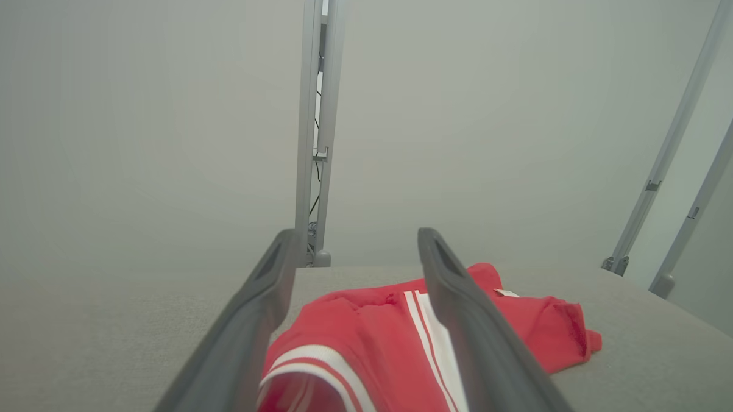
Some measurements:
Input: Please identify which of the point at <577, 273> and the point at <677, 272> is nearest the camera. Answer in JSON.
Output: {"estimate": "point at <577, 273>"}
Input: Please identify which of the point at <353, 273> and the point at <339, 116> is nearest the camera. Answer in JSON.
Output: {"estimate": "point at <353, 273>"}
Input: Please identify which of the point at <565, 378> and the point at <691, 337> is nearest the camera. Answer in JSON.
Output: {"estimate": "point at <565, 378>"}
